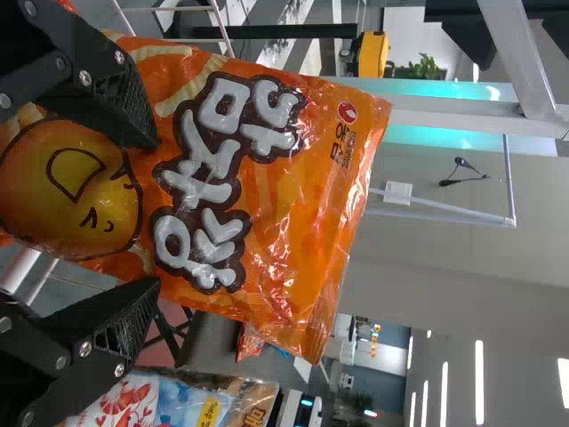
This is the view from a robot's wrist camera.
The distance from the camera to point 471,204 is 147.5 centimetres.
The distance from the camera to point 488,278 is 135.6 centimetres.
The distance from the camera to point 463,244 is 142.5 centimetres.
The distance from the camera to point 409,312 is 182.1 centimetres.
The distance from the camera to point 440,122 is 24.0 centimetres.
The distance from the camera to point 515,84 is 20.6 centimetres.
